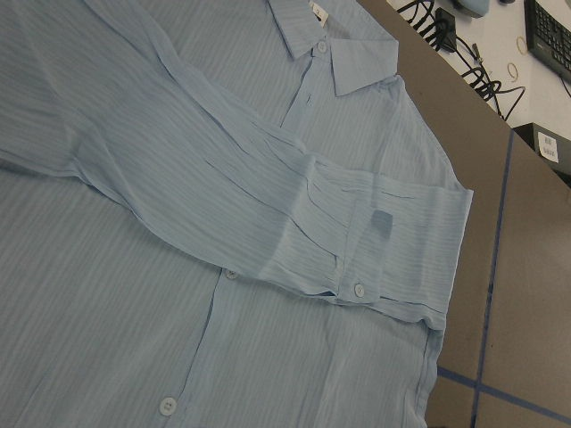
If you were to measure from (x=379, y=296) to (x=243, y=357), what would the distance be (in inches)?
6.70

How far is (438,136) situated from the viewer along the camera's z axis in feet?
1.799

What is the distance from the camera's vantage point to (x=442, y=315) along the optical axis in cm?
48.1

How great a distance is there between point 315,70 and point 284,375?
30.1 centimetres

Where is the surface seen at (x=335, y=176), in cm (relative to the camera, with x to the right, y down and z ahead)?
(5.2, -4.1, 43.2)

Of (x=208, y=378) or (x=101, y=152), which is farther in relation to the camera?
(x=208, y=378)

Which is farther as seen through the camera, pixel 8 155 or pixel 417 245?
pixel 417 245

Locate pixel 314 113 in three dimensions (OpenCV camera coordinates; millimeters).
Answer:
(29, -105, 425)

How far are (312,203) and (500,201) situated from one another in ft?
1.199

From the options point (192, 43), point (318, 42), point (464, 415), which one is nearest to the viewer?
point (192, 43)

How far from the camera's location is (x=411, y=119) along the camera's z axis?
20.35 inches

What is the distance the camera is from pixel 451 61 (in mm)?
772

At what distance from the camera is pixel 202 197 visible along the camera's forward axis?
33.9 cm

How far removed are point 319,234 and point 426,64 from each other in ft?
0.999

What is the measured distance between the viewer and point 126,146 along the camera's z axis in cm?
30.8

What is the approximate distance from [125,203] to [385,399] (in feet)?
1.074

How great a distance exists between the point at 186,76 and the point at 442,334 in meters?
0.390

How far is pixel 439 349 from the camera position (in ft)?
1.577

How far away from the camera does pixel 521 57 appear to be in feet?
3.149

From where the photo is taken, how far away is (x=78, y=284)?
0.280 m

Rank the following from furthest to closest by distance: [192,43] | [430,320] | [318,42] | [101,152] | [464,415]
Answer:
[464,415], [430,320], [318,42], [192,43], [101,152]

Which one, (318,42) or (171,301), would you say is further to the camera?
(318,42)

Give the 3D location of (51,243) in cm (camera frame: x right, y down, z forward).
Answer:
(-15.5, 1.8, 27.3)
